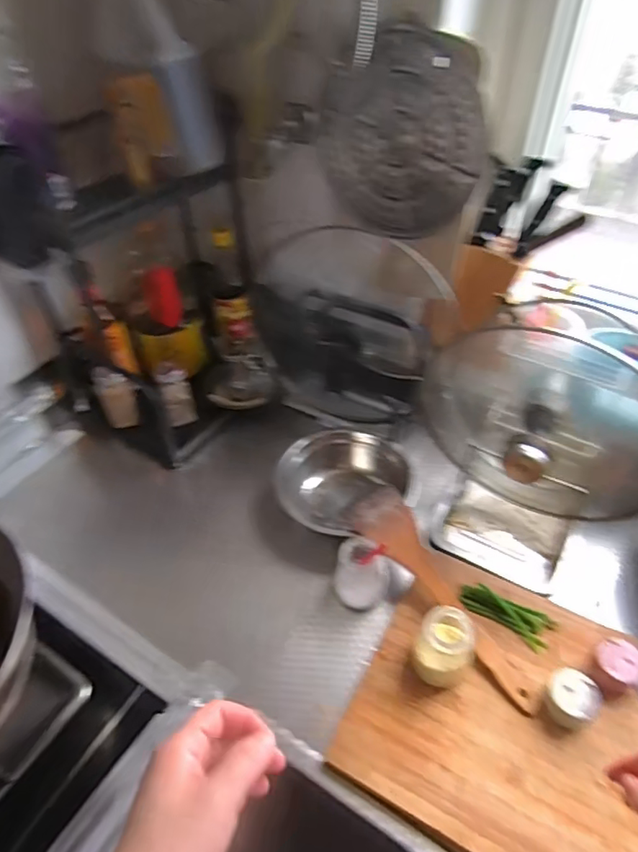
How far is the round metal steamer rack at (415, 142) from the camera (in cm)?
73.9
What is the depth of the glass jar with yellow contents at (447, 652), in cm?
61.9
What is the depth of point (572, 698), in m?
0.584
